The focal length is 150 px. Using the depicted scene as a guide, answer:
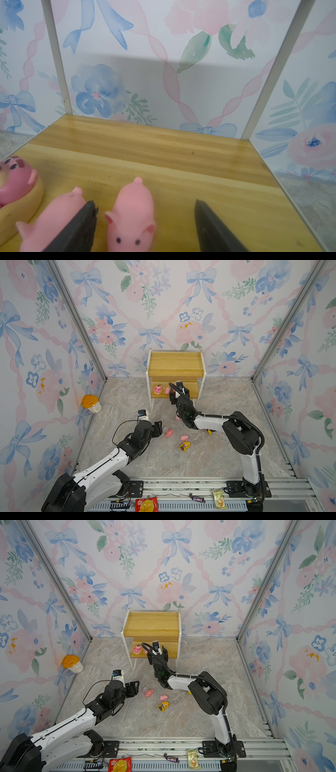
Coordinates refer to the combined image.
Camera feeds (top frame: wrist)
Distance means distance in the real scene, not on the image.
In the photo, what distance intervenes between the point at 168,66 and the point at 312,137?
38.8 cm

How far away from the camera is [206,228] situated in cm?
8.4

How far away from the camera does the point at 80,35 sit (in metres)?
0.311

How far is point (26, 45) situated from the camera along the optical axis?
0.317m

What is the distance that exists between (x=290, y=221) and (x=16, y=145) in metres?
0.570

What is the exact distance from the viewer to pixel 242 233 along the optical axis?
0.126m

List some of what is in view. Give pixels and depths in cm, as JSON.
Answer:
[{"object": "small pink pig", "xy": [131, 219], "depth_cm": 9.3}]

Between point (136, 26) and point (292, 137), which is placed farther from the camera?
point (292, 137)

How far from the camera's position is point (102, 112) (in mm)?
396

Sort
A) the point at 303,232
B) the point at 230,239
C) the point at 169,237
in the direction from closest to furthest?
the point at 230,239 → the point at 169,237 → the point at 303,232

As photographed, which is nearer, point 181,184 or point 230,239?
point 230,239

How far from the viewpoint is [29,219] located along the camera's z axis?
0.334ft

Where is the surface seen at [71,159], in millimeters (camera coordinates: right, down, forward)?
(-108, 35, 155)

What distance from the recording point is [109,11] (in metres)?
0.294

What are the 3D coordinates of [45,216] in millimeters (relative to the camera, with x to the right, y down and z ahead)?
(-77, 53, 84)

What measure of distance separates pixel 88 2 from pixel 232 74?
1.103 ft

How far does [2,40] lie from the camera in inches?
12.23
